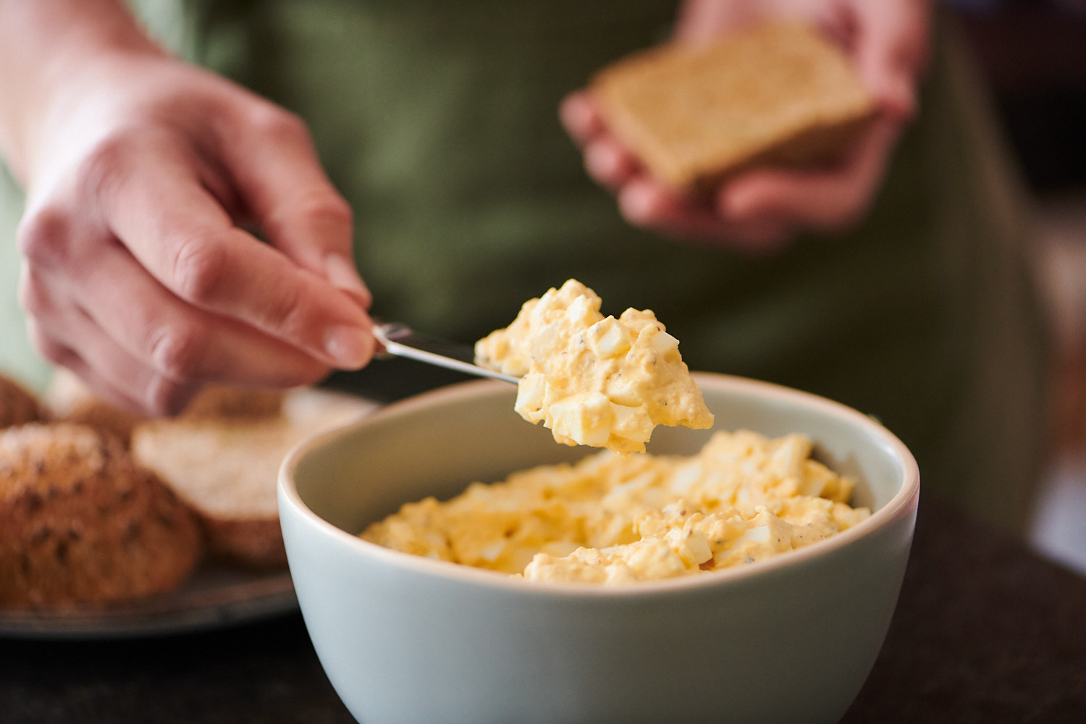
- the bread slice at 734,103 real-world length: 114 mm
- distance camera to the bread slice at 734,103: 655 mm
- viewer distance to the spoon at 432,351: 350 mm
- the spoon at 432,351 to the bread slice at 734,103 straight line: 342 mm
